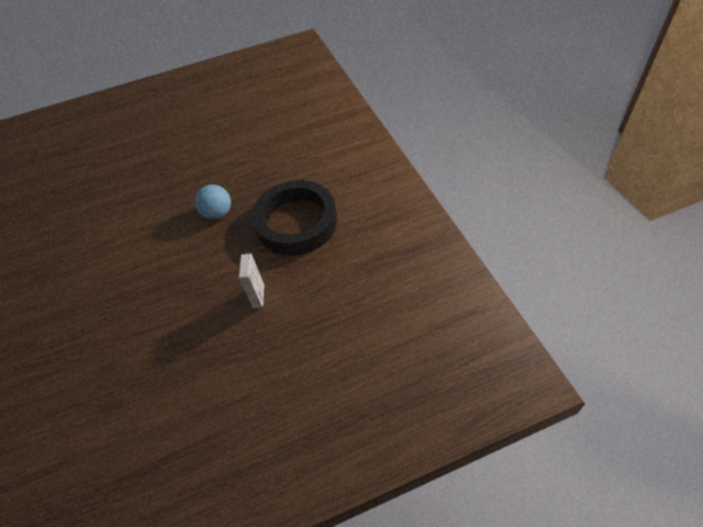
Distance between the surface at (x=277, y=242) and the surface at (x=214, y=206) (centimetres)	10 cm
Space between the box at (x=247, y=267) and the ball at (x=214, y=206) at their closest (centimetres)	11 cm
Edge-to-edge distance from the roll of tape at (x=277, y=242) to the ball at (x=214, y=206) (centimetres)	3 cm
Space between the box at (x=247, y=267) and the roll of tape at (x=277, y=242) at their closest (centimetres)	5 cm
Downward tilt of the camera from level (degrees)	53 deg
